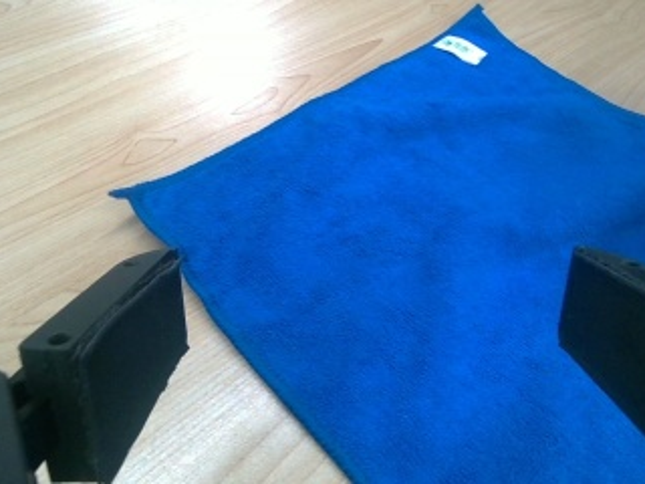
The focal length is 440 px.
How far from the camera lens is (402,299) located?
7.92 inches

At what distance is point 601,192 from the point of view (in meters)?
0.250

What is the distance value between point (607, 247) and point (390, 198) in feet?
0.387

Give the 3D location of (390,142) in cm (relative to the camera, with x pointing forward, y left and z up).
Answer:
(25.4, -3.9, 5.8)

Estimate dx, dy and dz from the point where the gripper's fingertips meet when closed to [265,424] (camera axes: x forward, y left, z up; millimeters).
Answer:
(55, 32, -63)

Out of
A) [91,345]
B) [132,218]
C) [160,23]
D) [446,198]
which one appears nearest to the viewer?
[91,345]

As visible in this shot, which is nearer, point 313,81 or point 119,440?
point 119,440

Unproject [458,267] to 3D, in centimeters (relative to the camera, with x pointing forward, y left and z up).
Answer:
(21.3, -6.6, -1.2)

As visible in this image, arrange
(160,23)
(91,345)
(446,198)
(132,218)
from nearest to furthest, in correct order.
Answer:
(91,345)
(132,218)
(446,198)
(160,23)

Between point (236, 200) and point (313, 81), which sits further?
point (313, 81)

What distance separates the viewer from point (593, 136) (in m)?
0.279

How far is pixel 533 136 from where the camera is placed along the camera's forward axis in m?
0.273

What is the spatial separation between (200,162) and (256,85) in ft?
0.248

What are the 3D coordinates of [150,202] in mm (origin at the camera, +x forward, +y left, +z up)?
(213, 84, 19)

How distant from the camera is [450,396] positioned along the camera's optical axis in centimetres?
18.0

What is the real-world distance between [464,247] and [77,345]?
19.1cm

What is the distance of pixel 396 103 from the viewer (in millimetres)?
272

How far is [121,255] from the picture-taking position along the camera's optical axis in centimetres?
20.1

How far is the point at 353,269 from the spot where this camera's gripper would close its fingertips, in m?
0.095

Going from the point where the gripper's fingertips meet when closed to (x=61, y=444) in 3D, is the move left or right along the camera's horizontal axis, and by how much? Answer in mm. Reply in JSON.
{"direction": "left", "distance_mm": 49}

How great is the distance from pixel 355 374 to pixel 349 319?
0.024 m

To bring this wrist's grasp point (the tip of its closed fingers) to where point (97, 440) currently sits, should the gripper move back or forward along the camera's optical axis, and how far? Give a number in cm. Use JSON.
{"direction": "back", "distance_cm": 4.9}

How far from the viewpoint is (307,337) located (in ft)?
0.615

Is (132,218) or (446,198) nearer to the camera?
(132,218)

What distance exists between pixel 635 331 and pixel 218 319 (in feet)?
0.492

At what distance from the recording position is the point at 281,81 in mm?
279

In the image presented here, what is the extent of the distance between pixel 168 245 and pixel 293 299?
0.208 feet
